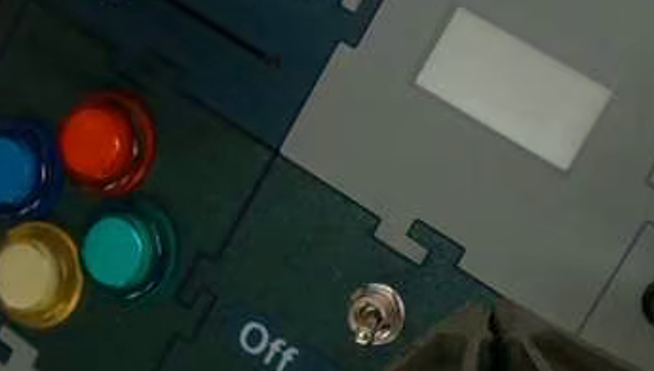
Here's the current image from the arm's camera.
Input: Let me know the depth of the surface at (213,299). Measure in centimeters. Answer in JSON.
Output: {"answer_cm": 24.3}
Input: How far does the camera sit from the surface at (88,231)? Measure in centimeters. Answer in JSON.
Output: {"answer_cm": 26.0}
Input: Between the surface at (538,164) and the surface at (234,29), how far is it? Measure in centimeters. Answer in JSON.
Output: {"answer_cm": 9.8}
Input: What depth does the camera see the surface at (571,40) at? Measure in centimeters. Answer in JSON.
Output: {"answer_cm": 20.8}
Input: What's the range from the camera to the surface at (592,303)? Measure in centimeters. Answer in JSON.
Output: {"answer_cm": 20.4}
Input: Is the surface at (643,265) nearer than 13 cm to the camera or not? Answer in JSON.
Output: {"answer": false}
